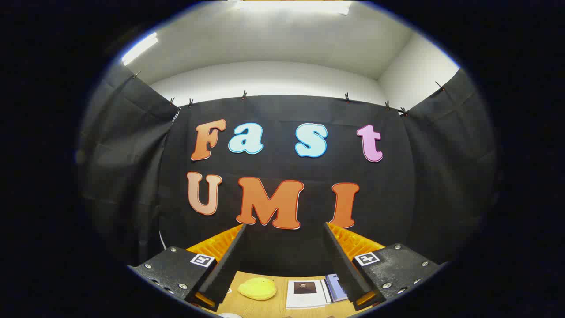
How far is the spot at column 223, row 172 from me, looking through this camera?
0.871 m

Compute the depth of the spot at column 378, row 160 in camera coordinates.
0.827 m

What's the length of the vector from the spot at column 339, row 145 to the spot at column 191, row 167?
1.048 m

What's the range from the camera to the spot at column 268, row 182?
0.832 m

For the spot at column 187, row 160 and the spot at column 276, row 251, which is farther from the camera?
the spot at column 187, row 160

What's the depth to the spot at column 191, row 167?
0.907 m

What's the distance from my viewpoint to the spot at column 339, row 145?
0.868 m

